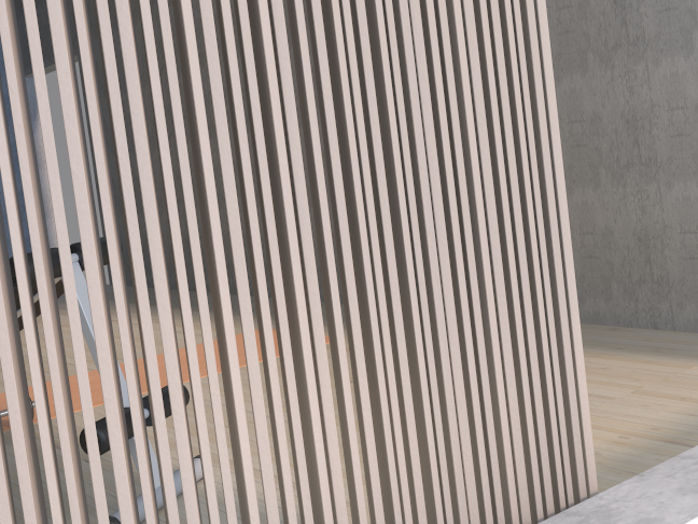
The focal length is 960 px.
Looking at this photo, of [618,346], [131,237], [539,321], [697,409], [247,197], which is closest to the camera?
[131,237]

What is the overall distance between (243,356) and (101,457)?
4.72 feet

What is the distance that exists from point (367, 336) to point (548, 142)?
492 millimetres

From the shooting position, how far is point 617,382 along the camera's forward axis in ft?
11.1

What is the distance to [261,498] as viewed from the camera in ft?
8.63

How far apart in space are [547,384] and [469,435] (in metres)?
0.20

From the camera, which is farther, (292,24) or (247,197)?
(292,24)

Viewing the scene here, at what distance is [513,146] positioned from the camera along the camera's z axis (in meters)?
1.60

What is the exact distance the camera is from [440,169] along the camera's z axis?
153cm

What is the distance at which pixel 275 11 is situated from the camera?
1305mm

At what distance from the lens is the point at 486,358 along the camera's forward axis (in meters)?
1.56

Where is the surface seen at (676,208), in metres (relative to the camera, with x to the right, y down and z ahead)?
(1.33, -0.22, 3.94)

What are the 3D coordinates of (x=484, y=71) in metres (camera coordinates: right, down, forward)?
(0.22, -0.31, 1.58)

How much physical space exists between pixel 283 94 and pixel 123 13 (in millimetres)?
255

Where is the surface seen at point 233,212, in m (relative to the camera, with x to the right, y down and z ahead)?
(-0.15, -0.07, 1.26)

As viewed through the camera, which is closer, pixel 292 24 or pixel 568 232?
pixel 292 24

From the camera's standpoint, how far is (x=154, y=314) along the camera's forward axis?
633 cm

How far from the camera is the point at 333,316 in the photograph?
1379 millimetres

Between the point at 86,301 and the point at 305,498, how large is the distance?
4.81 feet

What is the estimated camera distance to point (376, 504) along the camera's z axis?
1.43m

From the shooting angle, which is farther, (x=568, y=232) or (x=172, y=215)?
(x=568, y=232)

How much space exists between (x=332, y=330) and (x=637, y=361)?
2.49 m

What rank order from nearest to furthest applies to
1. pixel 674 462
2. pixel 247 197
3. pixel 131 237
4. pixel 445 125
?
pixel 131 237 < pixel 247 197 < pixel 445 125 < pixel 674 462
